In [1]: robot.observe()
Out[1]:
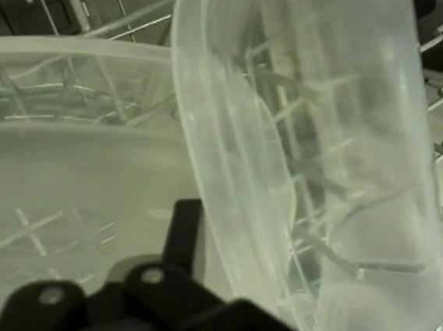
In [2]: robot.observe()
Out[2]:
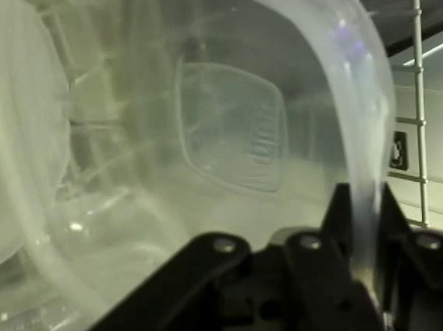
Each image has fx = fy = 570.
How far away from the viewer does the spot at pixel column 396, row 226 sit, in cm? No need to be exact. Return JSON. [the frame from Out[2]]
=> {"result_cm": 14}
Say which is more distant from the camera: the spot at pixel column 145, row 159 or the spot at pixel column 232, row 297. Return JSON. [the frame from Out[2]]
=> {"result": "spot at pixel column 145, row 159"}
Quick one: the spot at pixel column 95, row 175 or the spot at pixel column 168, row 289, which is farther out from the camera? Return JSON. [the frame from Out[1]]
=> {"result": "spot at pixel column 95, row 175"}
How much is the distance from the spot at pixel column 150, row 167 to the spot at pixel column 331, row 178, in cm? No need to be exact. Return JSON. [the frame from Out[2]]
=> {"result_cm": 8}
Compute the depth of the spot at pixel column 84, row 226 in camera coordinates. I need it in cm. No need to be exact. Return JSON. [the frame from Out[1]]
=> {"result_cm": 17}
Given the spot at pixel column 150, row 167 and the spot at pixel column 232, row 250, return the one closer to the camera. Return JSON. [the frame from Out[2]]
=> {"result": "spot at pixel column 232, row 250"}
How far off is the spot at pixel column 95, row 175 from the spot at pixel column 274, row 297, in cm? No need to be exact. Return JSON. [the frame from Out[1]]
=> {"result_cm": 7}
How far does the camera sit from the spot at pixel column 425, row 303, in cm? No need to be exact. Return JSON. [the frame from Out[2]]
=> {"result_cm": 11}
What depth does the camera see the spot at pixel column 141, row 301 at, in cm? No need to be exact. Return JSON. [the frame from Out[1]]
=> {"result_cm": 11}
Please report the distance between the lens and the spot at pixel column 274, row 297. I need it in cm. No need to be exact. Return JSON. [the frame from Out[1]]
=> {"result_cm": 18}
